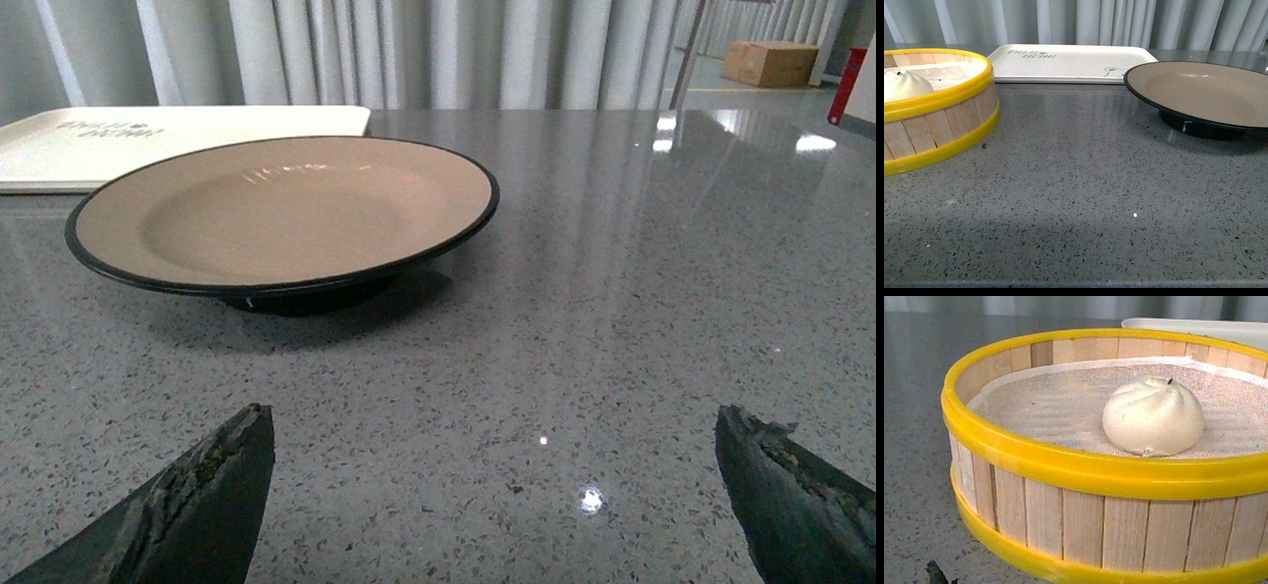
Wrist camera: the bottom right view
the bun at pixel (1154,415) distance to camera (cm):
26.0
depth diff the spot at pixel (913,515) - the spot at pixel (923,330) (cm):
-39.6
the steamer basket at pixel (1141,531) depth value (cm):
18.5
